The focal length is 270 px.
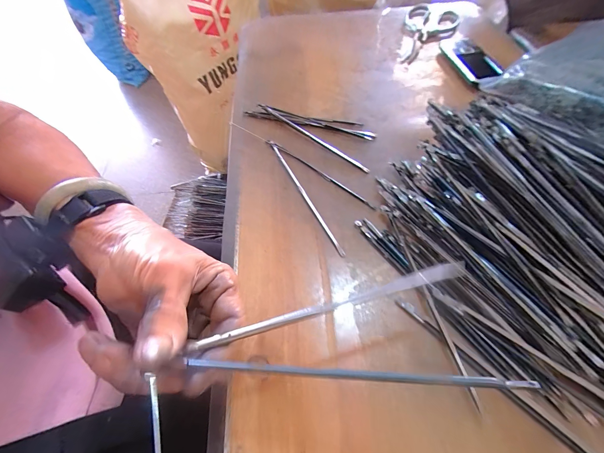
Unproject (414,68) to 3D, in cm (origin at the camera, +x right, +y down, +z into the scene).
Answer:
(18.6, -26.2, 44.2)

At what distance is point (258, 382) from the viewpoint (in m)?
0.21

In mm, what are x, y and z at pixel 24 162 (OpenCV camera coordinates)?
(-240, -55, 231)

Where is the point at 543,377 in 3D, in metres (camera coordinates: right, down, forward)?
(0.183, 0.114, 0.203)

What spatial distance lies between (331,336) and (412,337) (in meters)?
0.07

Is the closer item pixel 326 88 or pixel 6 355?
pixel 6 355

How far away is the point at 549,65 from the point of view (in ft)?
1.09

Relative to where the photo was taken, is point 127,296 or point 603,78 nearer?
point 127,296

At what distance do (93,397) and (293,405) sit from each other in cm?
18.5

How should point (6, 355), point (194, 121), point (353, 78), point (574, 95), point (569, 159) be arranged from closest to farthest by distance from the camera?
1. point (6, 355)
2. point (569, 159)
3. point (574, 95)
4. point (353, 78)
5. point (194, 121)

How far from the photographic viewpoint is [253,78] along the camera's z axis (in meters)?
0.44

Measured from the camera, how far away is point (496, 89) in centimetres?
36.2

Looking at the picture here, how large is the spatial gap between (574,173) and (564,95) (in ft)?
0.53

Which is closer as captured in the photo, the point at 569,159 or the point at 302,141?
the point at 569,159

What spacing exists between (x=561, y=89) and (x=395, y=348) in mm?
357

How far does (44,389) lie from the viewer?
0.20 meters

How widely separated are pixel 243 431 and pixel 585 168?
34.9 centimetres

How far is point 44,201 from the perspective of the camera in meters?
0.21

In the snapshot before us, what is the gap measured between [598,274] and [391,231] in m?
0.16

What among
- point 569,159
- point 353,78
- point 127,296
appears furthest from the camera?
point 353,78

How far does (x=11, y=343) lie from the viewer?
8.21 inches

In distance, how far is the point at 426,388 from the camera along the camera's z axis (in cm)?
20.5

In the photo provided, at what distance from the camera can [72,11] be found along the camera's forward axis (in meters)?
1.36
